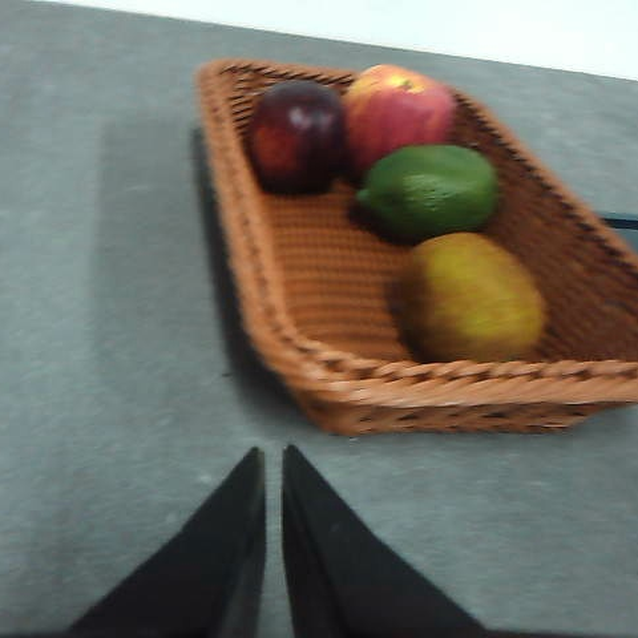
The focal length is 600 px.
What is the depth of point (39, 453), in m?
0.22
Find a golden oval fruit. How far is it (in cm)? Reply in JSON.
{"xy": [475, 297], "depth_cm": 25.6}
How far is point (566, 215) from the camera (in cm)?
31.8
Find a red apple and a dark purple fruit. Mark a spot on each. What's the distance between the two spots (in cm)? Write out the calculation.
Red apple: at (398, 114), depth ~ 35.7 cm
Dark purple fruit: at (295, 133), depth ~ 34.7 cm
Offset in the image plane ~ 6.2 cm
Depth offset = 35.7 - 34.7 = 1.0 cm
Distance = sqrt(offset in the image plane**2 + depth offset**2) = sqrt(6.2**2 + 1.0**2) = 6.3 cm
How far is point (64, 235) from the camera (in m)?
0.32
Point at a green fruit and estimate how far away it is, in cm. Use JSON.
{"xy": [431, 189], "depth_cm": 33.0}
